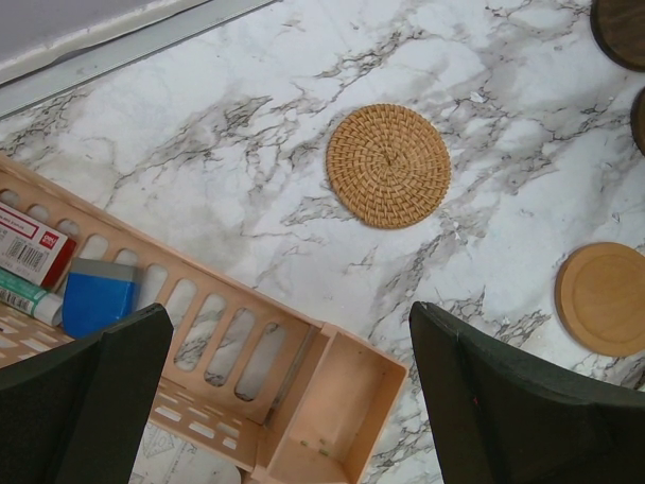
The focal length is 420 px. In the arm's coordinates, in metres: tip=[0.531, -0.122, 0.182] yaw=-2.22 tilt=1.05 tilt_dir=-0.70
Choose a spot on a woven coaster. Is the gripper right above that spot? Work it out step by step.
Woven coaster: at (386, 154)
Where the gripper would land: (279, 323)
Offset right in the image ≈ 0.082 m
Offset up in the image ≈ 0.129 m
Image right, in the arm's axes = (cos(yaw), sin(yaw)) = (cos(-2.22), sin(-2.22)) = (-0.605, -0.797)
Image up, in the arm's axes = (-sin(yaw), cos(yaw)) = (0.797, -0.605)
Move = offset right × image right + offset up × image up = 0.082 × (-0.605, -0.797) + 0.129 × (0.797, -0.605) = (0.053, -0.143) m
Target = tip + move = (0.531, -0.122) + (0.053, -0.143) = (0.584, -0.265) m
Distance to move = √(0.053² + (-0.143)²) = 0.153 m
Lined up (within 0.02 m)? 0.153 ≥ 0.02, so no
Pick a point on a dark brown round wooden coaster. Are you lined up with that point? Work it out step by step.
Dark brown round wooden coaster: at (617, 20)
Where the gripper would land: (279, 323)
Offset right in the image ≈ 0.289 m
Offset up in the image ≈ 0.257 m
Image right, in the arm's axes = (cos(yaw), sin(yaw)) = (cos(-2.22), sin(-2.22)) = (-0.605, -0.797)
Image up, in the arm's axes = (-sin(yaw), cos(yaw)) = (0.797, -0.605)
Move = offset right × image right + offset up × image up = 0.289 × (-0.605, -0.797) + 0.257 × (0.797, -0.605) = (0.030, -0.386) m
Target = tip + move = (0.531, -0.122) + (0.030, -0.386) = (0.561, -0.508) m
Distance to move = √(0.030² + (-0.386)²) = 0.387 m
Lined up (within 0.02 m)? 0.387 ≥ 0.02, so no
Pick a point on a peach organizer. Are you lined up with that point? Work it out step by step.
Peach organizer: at (299, 439)
Where the gripper would land: (279, 323)
Offset right in the image ≈ 0.016 m
Offset up in the image ≈ -0.082 m
Image right, in the arm's axes = (cos(yaw), sin(yaw)) = (cos(-2.22), sin(-2.22)) = (-0.605, -0.797)
Image up, in the arm's axes = (-sin(yaw), cos(yaw)) = (0.797, -0.605)
Move = offset right × image right + offset up × image up = 0.016 × (-0.605, -0.797) + (-0.082) × (0.797, -0.605) = (-0.075, 0.037) m
Target = tip + move = (0.531, -0.122) + (-0.075, 0.037) = (0.456, -0.085) m
Distance to move = √((-0.075)² + 0.037²) = 0.084 m
Lined up (within 0.02 m)? 0.084 ≥ 0.02, so no
